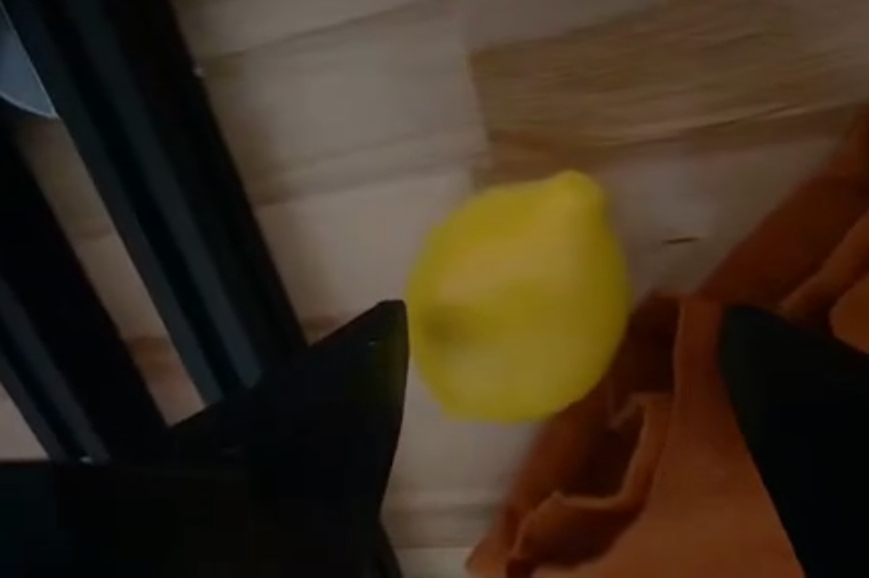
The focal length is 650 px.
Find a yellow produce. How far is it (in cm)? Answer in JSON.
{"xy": [517, 295], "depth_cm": 11.6}
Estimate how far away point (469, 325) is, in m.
0.12
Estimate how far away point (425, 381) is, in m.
0.12
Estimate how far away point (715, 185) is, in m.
0.13
